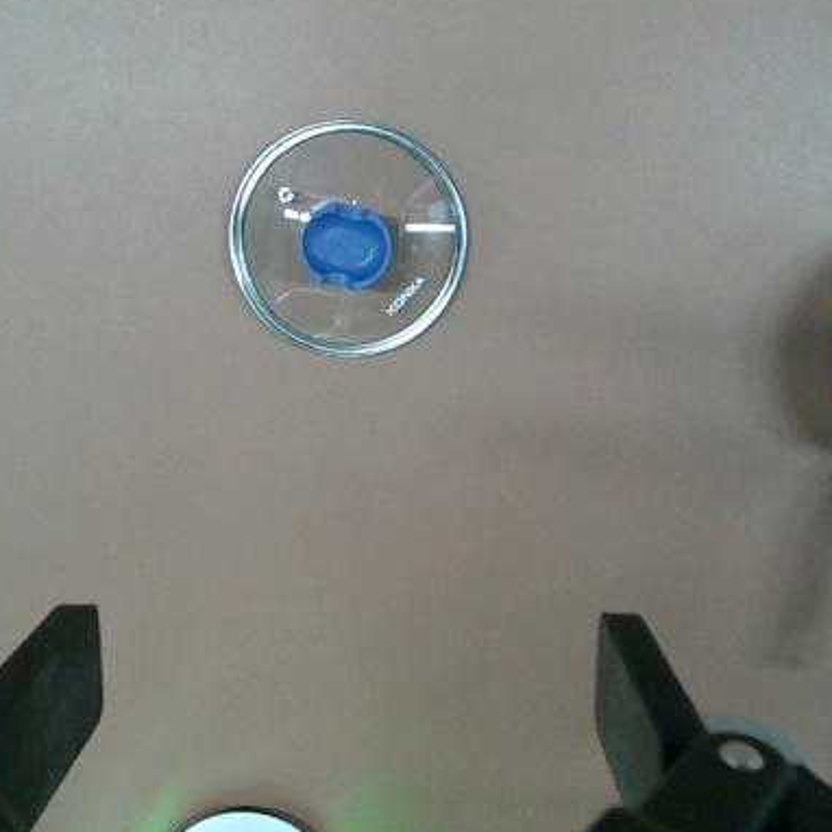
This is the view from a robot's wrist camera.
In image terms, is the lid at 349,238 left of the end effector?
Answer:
yes
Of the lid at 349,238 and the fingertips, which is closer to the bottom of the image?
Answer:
the fingertips
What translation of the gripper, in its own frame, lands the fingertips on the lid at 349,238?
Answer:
left: 0.026 m, up: 0.096 m and forward: 0.407 m
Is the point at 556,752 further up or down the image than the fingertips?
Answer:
down
